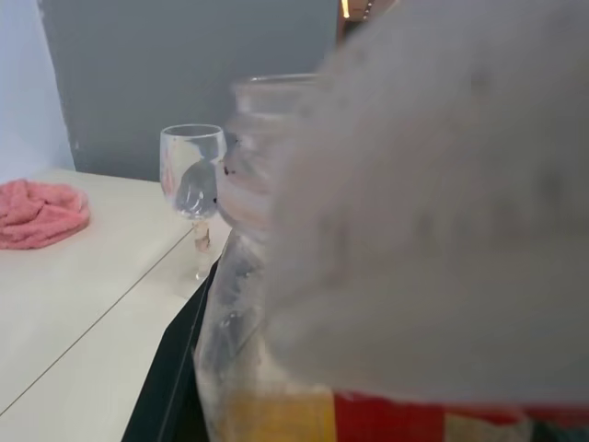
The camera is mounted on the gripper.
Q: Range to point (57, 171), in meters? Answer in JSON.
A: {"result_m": 0.736}
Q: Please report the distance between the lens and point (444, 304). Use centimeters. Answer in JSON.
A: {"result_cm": 9.8}
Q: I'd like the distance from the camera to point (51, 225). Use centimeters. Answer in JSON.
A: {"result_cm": 48.1}
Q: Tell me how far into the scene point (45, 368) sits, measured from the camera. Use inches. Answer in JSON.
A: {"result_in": 11.8}
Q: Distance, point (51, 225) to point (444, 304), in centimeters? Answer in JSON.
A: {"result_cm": 53.1}
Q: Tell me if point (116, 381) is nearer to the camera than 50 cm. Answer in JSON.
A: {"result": true}
